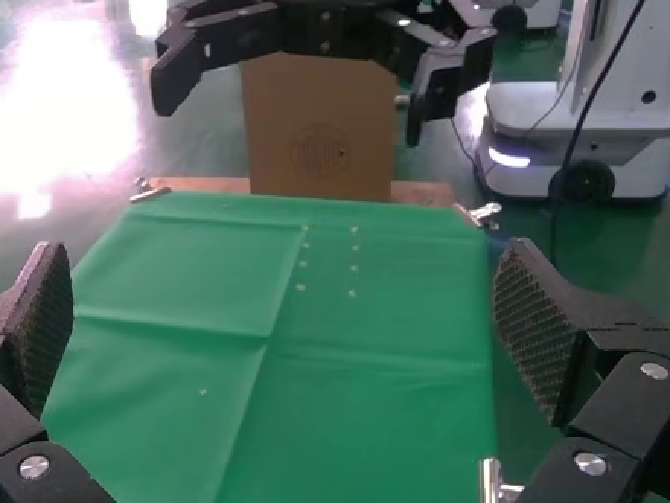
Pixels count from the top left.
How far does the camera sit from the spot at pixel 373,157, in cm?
201.1
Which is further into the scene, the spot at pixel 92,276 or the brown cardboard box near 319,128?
brown cardboard box near 319,128
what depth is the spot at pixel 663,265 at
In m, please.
2.236
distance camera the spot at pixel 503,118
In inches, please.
100.5
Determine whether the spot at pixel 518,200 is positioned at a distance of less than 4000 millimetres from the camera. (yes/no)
Yes
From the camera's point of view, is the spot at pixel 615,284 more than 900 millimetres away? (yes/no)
Yes
